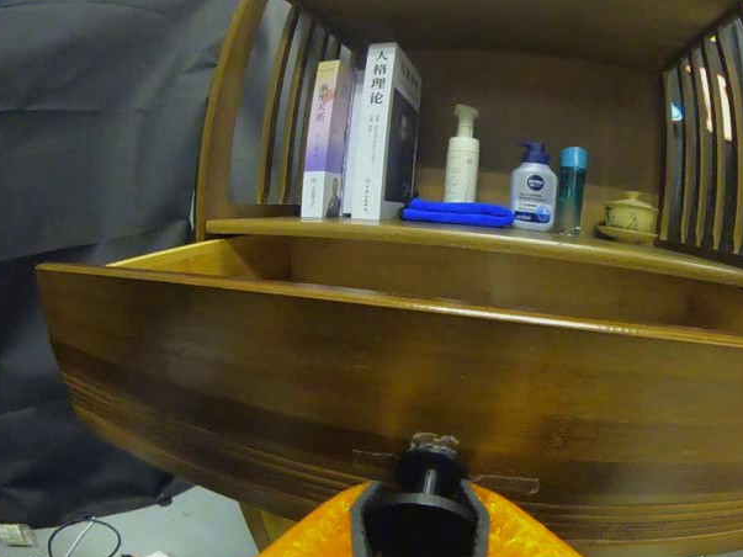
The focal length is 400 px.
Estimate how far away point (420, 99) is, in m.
0.589
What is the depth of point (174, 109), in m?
0.701
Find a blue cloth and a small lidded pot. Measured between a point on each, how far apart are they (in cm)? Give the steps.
Blue cloth: pixel (456, 213), depth ≈ 47.9 cm
Small lidded pot: pixel (632, 216), depth ≈ 49.8 cm
Difference in the image plane ≈ 25.3 cm
Depth difference = 49.8 − 47.9 = 1.9 cm
Straight-line distance = √(difference in the image plane² + depth difference²) = √(25.3² + 1.9²) = 25.4 cm
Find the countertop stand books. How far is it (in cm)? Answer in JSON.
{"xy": [365, 130], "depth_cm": 42.2}
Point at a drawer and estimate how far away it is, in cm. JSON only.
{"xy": [483, 390], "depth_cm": 13.8}
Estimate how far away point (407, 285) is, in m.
0.450
